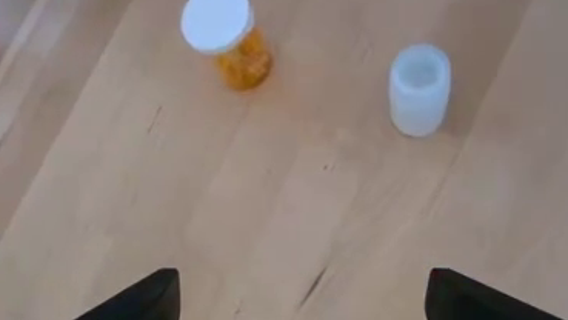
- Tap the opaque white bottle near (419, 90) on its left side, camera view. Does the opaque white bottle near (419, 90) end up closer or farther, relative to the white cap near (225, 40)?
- farther
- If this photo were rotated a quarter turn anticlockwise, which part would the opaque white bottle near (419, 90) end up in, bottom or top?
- top
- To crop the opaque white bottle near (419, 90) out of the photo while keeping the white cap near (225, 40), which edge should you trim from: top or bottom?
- bottom
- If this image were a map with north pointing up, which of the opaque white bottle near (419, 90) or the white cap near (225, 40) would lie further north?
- the white cap
